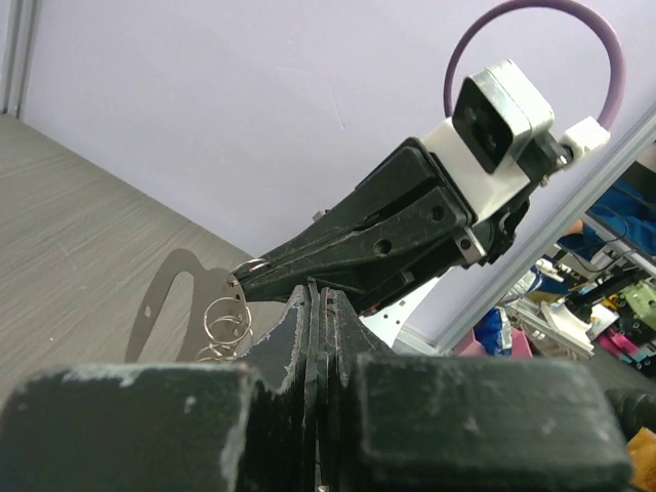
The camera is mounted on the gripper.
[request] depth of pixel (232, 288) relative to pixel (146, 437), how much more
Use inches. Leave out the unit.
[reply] 6.6
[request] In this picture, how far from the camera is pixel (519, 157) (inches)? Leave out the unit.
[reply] 7.8
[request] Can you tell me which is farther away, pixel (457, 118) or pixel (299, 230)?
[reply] pixel (299, 230)
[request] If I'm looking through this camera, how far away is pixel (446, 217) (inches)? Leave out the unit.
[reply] 7.9
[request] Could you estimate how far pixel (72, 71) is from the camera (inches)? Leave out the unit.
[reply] 29.4
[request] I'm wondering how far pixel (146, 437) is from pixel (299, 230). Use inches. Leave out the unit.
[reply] 31.4
